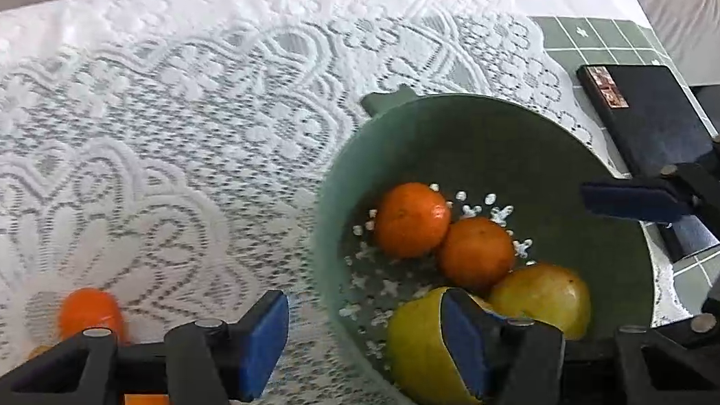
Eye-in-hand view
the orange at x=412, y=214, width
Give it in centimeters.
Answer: 4.5cm
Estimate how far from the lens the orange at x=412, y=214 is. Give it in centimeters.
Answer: 29.7cm
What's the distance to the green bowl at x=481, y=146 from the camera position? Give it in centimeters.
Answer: 32.4cm
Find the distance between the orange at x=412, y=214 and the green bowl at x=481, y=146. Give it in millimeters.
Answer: 68mm
